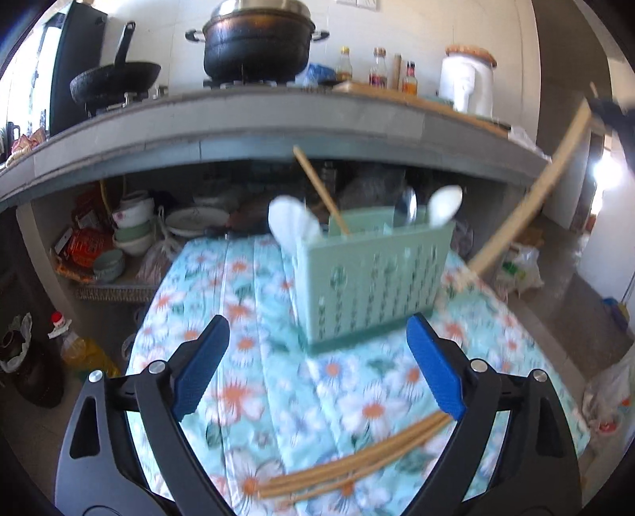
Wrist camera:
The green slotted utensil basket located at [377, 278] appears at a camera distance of 24.1 cm.
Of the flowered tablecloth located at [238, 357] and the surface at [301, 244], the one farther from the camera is the flowered tablecloth located at [238, 357].
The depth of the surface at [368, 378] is 22.3 cm.
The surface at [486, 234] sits 62.1 cm from the camera.
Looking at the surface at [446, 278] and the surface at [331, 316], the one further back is the surface at [446, 278].
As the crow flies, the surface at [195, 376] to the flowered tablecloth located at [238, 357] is 19.0 cm.
